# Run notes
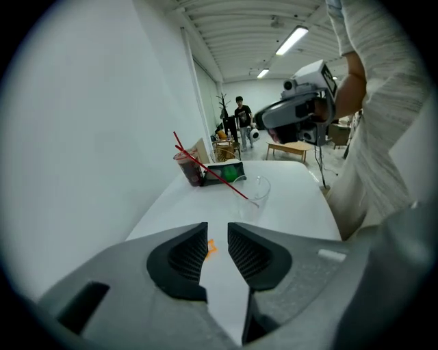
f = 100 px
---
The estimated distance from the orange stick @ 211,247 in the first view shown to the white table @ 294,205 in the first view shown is 9.5 in.
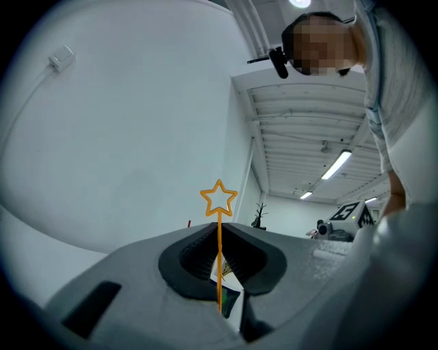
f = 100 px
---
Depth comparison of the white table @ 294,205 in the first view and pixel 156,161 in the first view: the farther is pixel 156,161 in the first view.
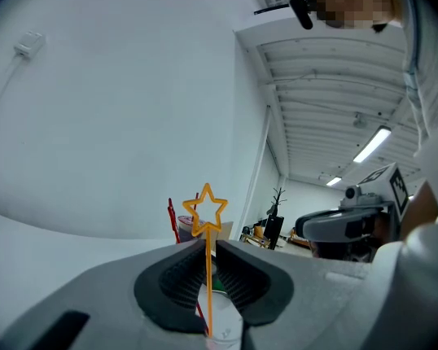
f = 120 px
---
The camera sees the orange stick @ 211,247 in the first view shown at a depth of 8.0 in.
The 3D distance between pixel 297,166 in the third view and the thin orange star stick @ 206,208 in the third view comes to 171.5 in.
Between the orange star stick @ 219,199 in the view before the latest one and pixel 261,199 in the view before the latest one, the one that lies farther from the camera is pixel 261,199 in the view before the latest one.
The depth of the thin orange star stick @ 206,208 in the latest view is 33.8 in.
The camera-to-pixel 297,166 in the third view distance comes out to 159.2 in.
